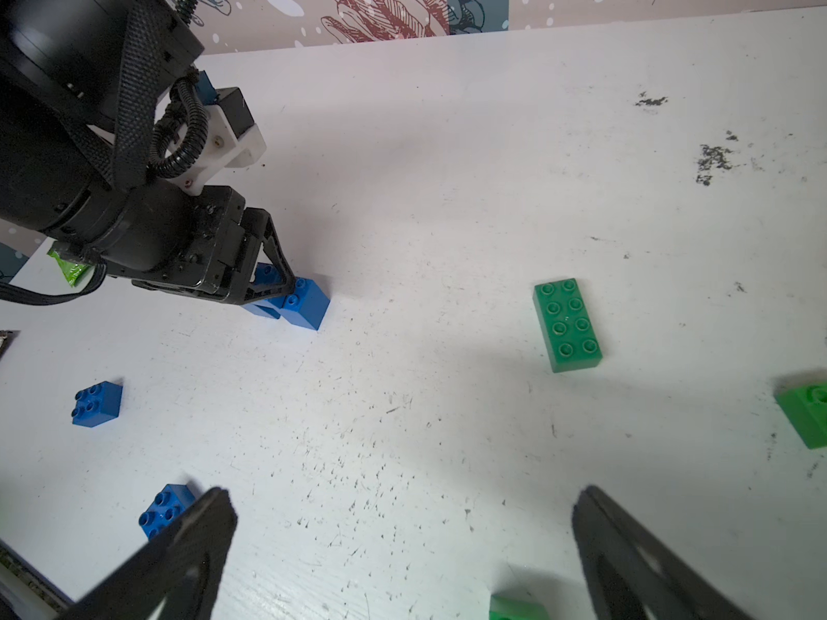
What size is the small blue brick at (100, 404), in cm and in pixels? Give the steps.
True size ≈ 4.1 cm
Endpoints: (76, 400), (119, 408)
Size in pixels = sqrt((119 - 76)^2 + (408 - 400)^2) = 44 px
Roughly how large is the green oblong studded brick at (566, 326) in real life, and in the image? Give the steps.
True size ≈ 6.6 cm
Endpoints: (555, 281), (578, 369)
Size in pixels = sqrt((578 - 555)^2 + (369 - 281)^2) = 91 px
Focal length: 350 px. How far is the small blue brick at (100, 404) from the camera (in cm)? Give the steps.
Distance = focal length * true size / size in pixels = 350 * 4.1 / 44 = 32.6 cm
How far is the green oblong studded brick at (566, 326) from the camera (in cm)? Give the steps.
Distance = focal length * true size / size in pixels = 350 * 6.6 / 91 = 25.4 cm
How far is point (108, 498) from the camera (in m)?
0.31
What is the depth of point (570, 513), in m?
0.23
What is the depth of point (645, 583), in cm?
6.9
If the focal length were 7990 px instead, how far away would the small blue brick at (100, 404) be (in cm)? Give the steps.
Distance = focal length * true size / size in pixels = 7990 * 4.1 / 44 = 744.5 cm
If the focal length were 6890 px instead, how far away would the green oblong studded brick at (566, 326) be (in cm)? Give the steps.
Distance = focal length * true size / size in pixels = 6890 * 6.6 / 91 = 499.7 cm
